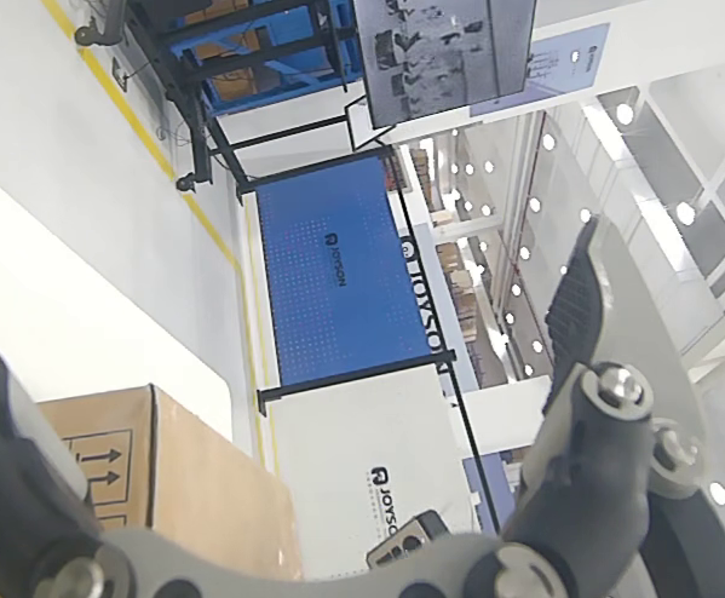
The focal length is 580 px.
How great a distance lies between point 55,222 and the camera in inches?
62.88

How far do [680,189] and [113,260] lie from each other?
5.403 meters

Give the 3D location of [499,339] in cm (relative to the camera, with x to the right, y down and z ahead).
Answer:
(142.7, 40.9, 640.3)

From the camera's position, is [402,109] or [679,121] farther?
[679,121]

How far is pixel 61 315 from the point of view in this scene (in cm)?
50.0

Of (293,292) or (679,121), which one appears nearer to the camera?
(293,292)

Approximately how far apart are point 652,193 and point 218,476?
6.240 metres

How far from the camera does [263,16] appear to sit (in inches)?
94.39

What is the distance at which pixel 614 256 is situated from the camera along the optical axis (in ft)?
0.369

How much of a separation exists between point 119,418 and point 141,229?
6.954ft

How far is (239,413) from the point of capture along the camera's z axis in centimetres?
302.4

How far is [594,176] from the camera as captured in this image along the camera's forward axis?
591.3 cm

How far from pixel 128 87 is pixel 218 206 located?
3.866ft

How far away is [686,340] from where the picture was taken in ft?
18.450

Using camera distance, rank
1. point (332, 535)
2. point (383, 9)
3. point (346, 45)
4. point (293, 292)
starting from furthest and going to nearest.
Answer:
point (293, 292), point (332, 535), point (346, 45), point (383, 9)

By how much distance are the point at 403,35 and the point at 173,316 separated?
1.557m

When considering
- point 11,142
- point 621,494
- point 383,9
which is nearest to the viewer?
point 621,494

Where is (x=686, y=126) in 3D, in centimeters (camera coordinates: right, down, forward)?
(288.5, -152.0, 517.8)

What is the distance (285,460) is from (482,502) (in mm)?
1080

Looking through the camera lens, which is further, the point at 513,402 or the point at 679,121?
the point at 513,402

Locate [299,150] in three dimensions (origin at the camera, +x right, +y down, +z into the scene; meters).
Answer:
(-0.421, -0.995, 3.822)

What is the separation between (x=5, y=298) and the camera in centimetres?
42.4

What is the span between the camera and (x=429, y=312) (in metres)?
3.480
